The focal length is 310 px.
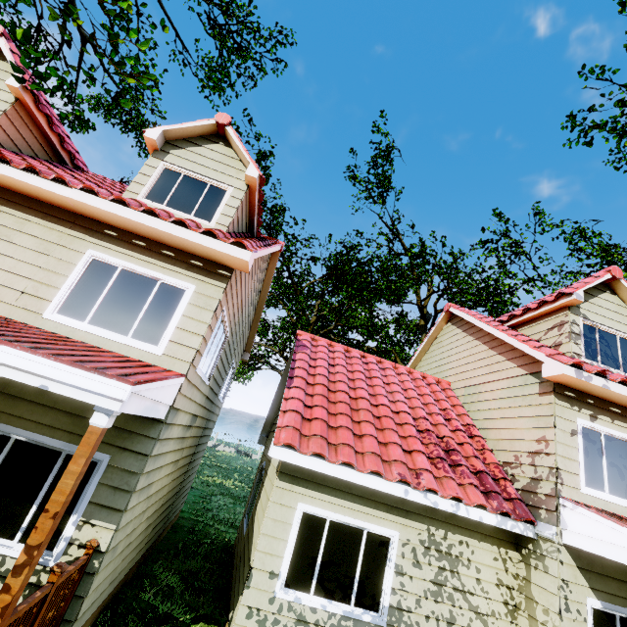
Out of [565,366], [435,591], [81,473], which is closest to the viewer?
[81,473]

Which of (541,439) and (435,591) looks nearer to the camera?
(435,591)

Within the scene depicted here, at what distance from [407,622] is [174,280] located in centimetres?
729

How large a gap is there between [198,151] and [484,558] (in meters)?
10.2

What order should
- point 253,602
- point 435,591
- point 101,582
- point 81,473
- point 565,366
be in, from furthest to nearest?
point 565,366, point 435,591, point 253,602, point 101,582, point 81,473

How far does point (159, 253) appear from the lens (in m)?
5.95

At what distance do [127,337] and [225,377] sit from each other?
5575 mm

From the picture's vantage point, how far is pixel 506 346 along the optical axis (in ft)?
27.5

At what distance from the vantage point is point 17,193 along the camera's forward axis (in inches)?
229

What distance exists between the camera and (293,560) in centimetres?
546

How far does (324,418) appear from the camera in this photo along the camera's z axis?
646 cm

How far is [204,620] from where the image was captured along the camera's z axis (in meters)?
5.62

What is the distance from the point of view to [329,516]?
5766mm

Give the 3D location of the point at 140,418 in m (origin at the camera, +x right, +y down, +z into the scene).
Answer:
(-2.72, 1.66, 4.93)

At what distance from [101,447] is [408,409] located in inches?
253

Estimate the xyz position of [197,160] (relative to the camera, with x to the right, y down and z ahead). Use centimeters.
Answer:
(-253, -334, 684)

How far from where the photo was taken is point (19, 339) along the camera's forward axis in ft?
11.4

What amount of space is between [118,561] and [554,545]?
24.4 feet

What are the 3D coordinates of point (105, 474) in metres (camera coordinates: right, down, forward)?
(-3.05, 2.36, 4.59)

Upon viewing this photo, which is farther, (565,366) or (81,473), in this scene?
(565,366)

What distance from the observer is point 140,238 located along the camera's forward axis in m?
5.97

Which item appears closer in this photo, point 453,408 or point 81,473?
point 81,473

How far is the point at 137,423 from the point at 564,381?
8.14 m
